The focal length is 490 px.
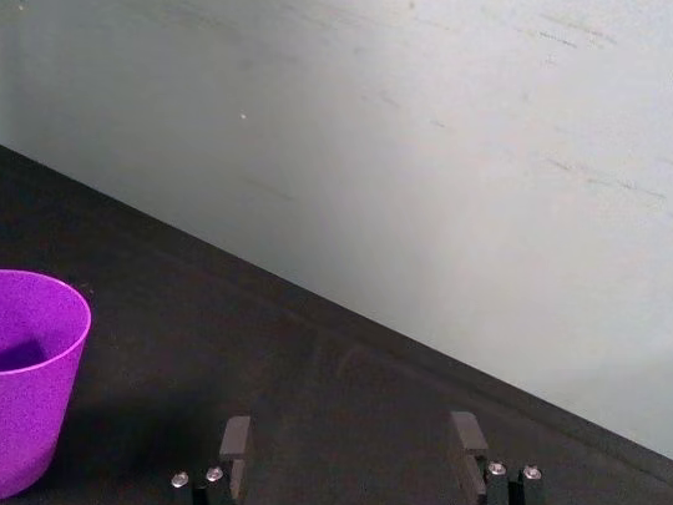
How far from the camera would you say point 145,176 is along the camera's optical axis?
0.789 m

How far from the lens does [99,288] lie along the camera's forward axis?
14.13 inches

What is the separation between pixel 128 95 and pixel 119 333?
0.534 m

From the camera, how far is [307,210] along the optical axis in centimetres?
72.9

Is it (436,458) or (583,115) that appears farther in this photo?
(583,115)

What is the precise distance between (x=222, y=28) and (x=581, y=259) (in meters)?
0.571

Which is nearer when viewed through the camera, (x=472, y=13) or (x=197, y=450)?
(x=197, y=450)

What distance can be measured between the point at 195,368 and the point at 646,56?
568 millimetres

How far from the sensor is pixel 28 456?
207mm

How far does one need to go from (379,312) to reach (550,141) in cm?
33.6

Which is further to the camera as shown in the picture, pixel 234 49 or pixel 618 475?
pixel 234 49

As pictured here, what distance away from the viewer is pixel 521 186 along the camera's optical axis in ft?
2.078

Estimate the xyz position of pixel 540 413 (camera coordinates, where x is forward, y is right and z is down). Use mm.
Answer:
(404, 166, 131)

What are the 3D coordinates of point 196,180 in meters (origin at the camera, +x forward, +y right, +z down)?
(0.764, -0.221, -0.114)

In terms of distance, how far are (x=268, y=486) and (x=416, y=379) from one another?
15.4 centimetres

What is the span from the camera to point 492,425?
0.382 m

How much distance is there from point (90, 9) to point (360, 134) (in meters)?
0.449

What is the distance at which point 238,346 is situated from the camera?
14.11 inches

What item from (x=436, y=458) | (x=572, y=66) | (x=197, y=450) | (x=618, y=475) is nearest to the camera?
(x=197, y=450)

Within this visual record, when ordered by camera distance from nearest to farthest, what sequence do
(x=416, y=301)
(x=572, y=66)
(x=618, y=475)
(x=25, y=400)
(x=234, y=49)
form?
(x=25, y=400) < (x=618, y=475) < (x=572, y=66) < (x=234, y=49) < (x=416, y=301)

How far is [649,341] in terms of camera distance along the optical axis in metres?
0.659

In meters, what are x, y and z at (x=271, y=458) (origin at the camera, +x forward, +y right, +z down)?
(0.295, -0.040, 0.124)

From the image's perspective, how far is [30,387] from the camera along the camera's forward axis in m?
0.179
